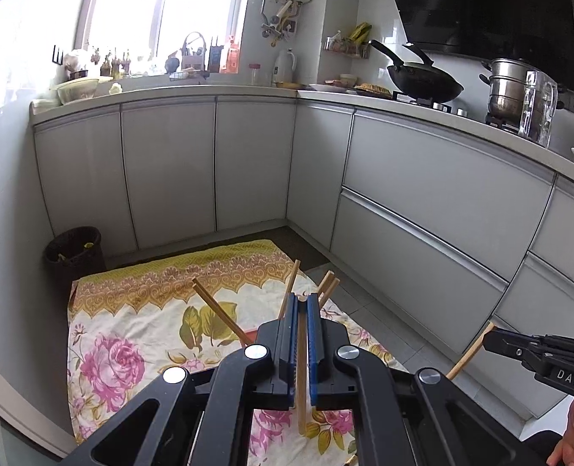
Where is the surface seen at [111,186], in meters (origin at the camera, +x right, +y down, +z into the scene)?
(-0.719, -0.192, 0.877)

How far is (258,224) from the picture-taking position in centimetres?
140.3

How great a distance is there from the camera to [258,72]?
1433mm

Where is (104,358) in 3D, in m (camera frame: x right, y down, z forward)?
(-0.361, 0.239, 0.371)

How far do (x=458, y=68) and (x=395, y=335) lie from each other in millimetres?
1274

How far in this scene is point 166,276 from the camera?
1.955ft

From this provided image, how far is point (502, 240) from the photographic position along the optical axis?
52.1 centimetres

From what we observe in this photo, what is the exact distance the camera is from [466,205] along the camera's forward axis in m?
0.60

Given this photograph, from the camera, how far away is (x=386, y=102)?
72.9cm

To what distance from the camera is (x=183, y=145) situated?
3.224 feet

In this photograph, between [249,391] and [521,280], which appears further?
[521,280]

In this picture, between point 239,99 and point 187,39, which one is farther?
point 187,39

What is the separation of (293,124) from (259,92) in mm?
247

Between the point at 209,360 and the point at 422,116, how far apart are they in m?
0.82

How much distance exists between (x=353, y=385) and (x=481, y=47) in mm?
1358

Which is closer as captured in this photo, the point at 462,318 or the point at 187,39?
the point at 462,318

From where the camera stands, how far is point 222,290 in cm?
59.6
